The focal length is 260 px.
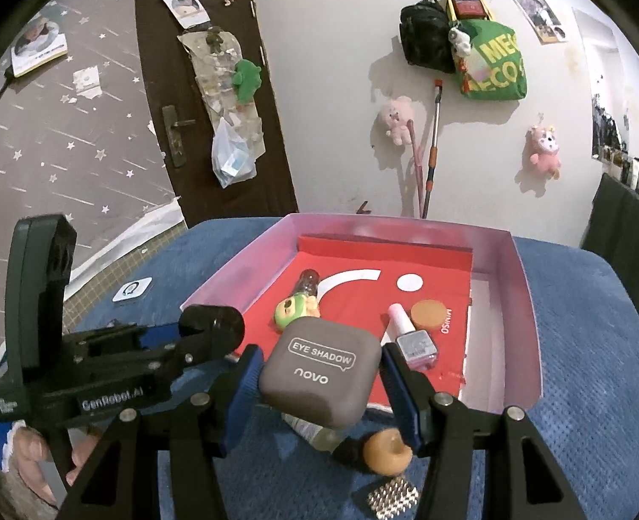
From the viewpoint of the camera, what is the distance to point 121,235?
0.642 meters

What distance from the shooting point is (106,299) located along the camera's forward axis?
426 millimetres

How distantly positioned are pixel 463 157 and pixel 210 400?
136.1 centimetres

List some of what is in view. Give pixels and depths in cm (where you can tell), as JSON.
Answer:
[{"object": "blue table", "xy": [594, 412]}, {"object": "red liner", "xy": [362, 263], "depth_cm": 35.7}, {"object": "taupe case", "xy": [319, 375], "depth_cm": 9.7}, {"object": "bead block", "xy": [393, 498], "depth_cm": 10.3}, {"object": "bottle", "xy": [315, 433], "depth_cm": 15.3}]

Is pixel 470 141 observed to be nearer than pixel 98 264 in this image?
No

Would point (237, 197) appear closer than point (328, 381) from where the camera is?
No

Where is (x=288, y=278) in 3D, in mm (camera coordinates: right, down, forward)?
(-44, 25, 362)

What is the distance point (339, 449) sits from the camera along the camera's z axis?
145 millimetres

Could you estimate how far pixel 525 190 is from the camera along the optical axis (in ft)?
3.210

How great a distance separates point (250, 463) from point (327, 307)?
19.0 centimetres

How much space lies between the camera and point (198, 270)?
440mm

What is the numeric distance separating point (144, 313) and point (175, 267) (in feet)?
0.450

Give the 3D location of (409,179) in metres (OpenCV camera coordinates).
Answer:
(0.471, -0.434, 1.273)

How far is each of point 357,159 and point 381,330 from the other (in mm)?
1262

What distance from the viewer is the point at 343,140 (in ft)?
4.301

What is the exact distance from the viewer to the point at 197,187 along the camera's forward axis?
3.127ft

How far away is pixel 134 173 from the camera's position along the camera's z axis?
65.1 cm

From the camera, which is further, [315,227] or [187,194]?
[187,194]
